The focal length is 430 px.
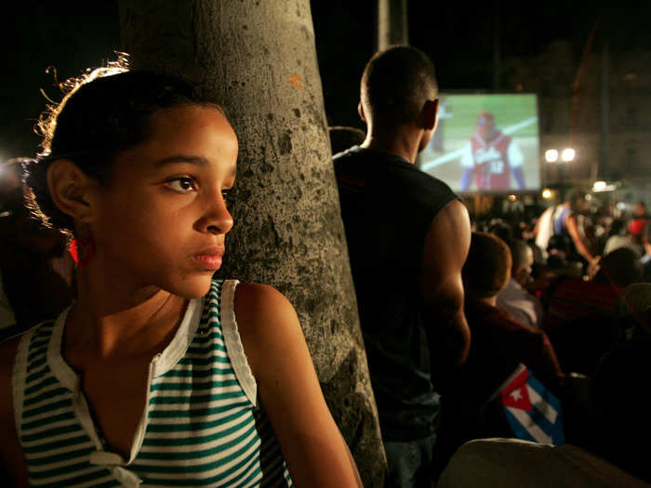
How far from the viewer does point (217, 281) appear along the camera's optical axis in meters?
1.05

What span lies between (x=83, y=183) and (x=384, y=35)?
5.88m

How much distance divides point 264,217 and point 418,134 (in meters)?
1.21

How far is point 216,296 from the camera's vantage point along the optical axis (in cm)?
99

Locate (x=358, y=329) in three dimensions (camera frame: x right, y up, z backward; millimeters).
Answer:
(103, -266, -1333)

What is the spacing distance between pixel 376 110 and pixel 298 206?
1110 mm

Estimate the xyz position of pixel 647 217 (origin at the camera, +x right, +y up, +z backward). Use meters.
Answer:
(6.77, 0.55, -9.00)

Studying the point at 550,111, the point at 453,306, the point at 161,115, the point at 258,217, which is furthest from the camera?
the point at 550,111

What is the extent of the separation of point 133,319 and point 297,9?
0.98m

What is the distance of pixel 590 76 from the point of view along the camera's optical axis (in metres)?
46.8

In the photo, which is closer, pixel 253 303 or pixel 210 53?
pixel 253 303

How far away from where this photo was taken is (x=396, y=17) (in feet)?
19.2

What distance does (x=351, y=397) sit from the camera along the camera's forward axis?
1.25 m

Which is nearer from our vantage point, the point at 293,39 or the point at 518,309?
the point at 293,39

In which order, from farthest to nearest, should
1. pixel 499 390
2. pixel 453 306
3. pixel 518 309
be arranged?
pixel 518 309, pixel 499 390, pixel 453 306

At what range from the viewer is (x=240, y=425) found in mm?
914

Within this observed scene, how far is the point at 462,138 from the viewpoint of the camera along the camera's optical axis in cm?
860

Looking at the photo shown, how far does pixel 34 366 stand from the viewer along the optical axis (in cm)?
96

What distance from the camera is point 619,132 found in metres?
48.5

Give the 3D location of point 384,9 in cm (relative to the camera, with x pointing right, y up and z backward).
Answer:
(81, 323, -591)

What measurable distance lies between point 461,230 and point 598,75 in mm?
55416

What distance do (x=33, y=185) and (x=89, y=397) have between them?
0.51 meters
